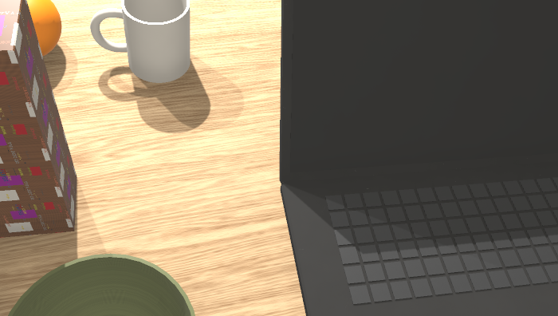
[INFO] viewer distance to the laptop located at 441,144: 59cm
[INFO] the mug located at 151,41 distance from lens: 59cm
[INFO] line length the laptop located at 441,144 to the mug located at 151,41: 32cm
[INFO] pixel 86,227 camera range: 52cm
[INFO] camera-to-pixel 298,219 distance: 54cm
